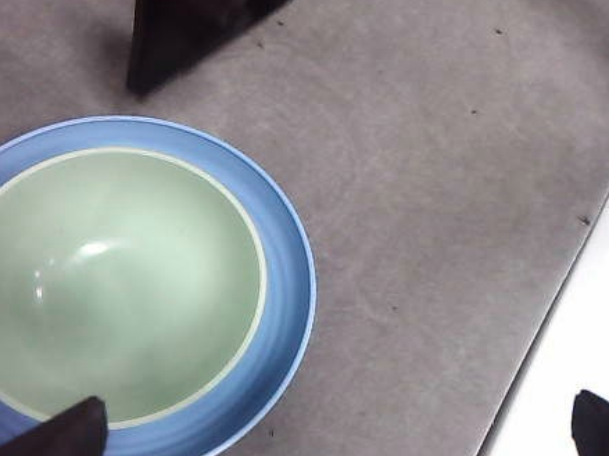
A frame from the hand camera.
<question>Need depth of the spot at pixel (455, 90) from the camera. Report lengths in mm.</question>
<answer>445 millimeters.</answer>
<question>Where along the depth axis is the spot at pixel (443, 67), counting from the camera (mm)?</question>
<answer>453 millimeters.</answer>
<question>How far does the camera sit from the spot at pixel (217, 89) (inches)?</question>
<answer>16.4 inches.</answer>
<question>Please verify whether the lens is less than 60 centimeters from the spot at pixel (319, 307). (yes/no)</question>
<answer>Yes.</answer>
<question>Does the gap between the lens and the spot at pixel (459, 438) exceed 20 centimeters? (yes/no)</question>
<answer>Yes.</answer>
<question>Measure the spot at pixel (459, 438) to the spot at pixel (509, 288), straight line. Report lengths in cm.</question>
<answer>9.9 centimeters.</answer>
